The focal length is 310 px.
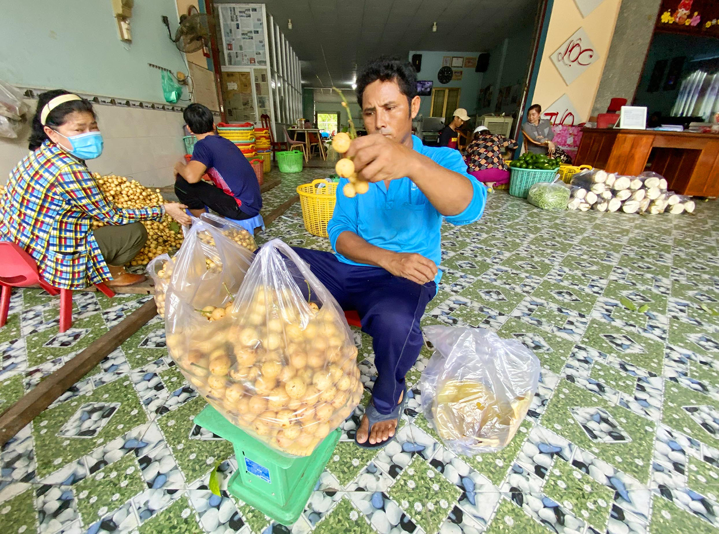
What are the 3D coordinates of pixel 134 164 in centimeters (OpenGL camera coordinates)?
(-237, 108, -326)

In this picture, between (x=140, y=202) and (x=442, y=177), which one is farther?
(x=140, y=202)

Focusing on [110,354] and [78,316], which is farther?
[78,316]

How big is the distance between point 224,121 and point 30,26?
3.40 meters

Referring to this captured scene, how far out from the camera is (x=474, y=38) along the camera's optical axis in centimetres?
866

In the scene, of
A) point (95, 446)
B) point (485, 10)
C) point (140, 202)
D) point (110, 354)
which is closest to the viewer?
point (95, 446)

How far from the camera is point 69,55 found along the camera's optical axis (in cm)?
261

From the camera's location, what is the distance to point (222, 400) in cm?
77

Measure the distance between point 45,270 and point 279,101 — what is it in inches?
309

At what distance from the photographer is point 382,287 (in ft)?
3.57

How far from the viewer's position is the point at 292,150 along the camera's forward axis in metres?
6.17

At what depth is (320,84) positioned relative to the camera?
18.9 metres

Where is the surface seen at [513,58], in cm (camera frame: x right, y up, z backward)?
(407, 550, -819)

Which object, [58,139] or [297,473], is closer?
[297,473]

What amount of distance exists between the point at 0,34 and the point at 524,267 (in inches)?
162

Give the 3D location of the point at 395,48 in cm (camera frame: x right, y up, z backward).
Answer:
(116, 703, -996)

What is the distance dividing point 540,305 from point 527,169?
3.36 m

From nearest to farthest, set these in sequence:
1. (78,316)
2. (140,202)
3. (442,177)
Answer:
1. (442,177)
2. (78,316)
3. (140,202)

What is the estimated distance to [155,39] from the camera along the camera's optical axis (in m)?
3.62

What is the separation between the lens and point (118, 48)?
3113 millimetres

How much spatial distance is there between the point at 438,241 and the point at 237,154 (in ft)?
6.34

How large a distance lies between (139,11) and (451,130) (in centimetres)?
430

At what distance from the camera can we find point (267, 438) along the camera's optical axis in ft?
2.56
